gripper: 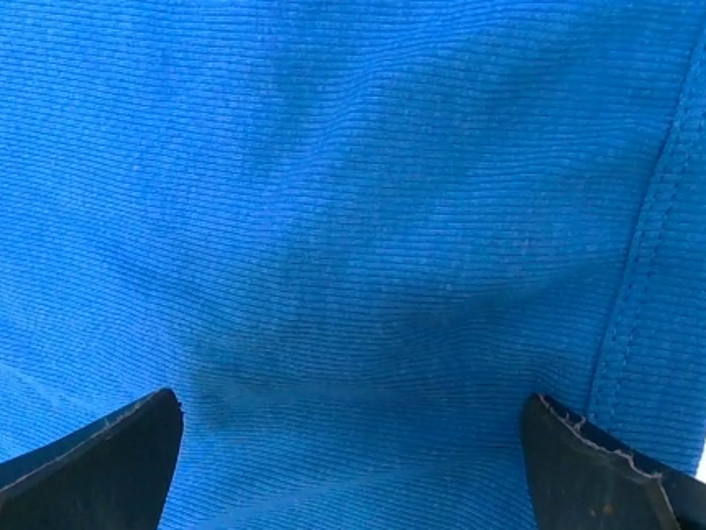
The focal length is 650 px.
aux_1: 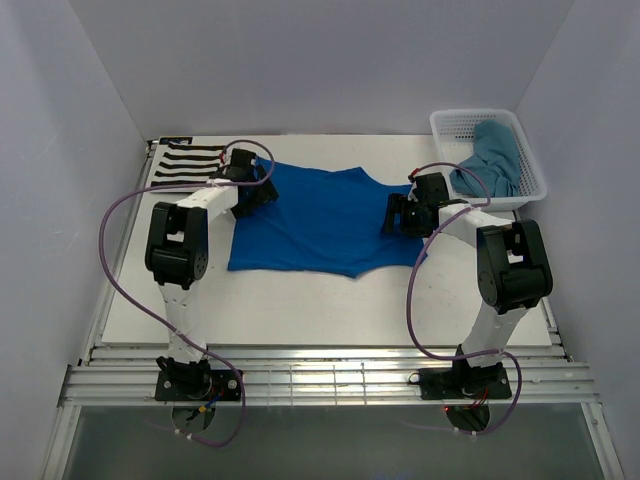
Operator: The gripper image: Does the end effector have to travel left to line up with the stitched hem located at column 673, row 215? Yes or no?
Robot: no
